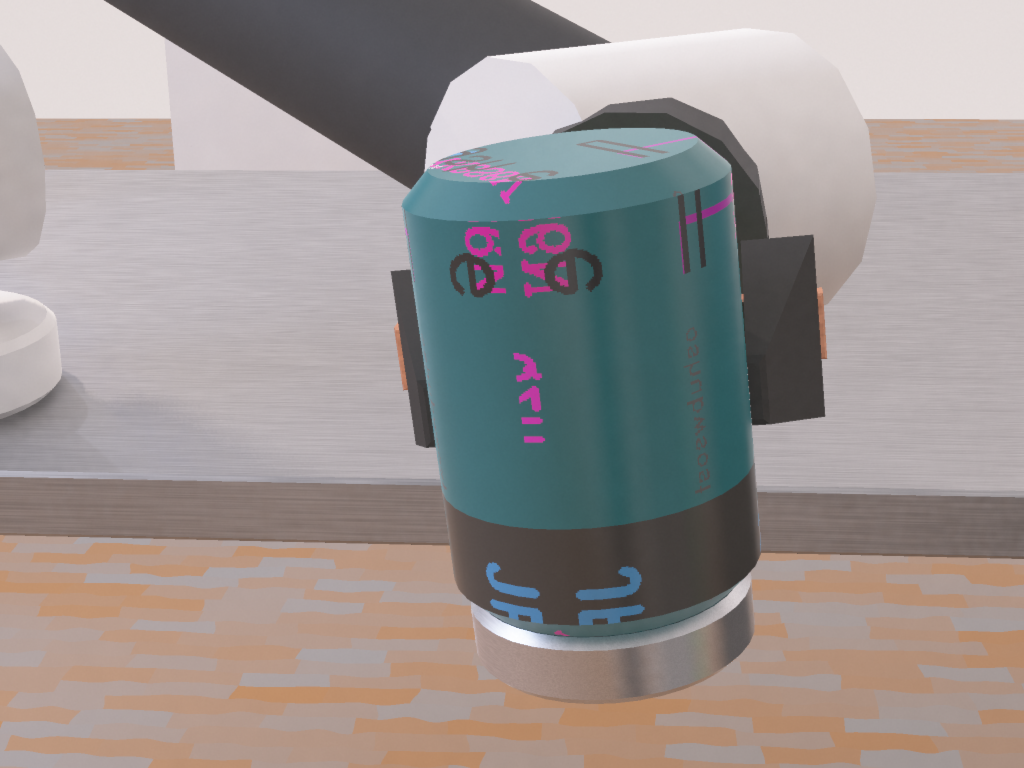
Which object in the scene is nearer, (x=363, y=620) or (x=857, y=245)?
(x=857, y=245)

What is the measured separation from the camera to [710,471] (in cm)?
31.6

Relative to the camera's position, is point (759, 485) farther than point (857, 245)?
Yes

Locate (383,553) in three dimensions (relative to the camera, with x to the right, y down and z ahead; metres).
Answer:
(-0.177, 0.234, 2.227)

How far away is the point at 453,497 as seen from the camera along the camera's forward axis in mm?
329

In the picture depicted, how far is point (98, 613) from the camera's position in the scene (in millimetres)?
2067

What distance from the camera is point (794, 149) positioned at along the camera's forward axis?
1.685ft

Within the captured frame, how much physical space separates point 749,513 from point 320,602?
1.801 meters

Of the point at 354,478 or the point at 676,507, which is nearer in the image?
the point at 676,507

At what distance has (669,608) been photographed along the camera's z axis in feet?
1.042

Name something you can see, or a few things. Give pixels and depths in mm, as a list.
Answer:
- jar (590, 407): 303 mm

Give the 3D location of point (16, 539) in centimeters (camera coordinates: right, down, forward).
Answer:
(-70.2, 22.0, 228.8)

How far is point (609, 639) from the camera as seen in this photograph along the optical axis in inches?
12.69

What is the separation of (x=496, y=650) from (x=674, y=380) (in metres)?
0.072

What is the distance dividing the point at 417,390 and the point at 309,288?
616 millimetres

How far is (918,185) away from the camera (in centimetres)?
120.1

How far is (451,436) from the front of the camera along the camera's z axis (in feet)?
1.057

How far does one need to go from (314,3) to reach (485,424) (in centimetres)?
29.3
